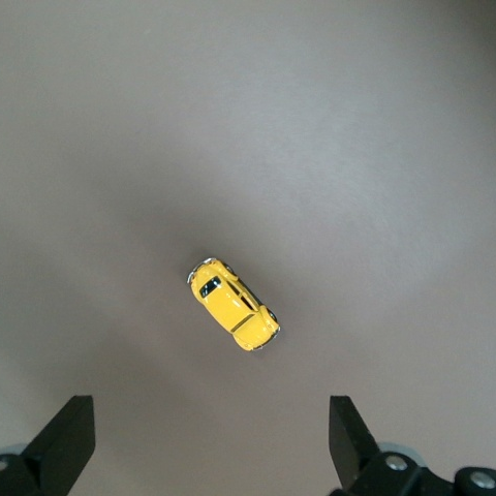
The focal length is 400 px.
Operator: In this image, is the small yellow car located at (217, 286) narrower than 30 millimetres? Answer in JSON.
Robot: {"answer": false}
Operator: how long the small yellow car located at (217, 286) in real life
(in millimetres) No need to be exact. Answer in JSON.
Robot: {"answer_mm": 108}
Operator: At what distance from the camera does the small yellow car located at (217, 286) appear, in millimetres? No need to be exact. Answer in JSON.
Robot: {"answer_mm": 401}
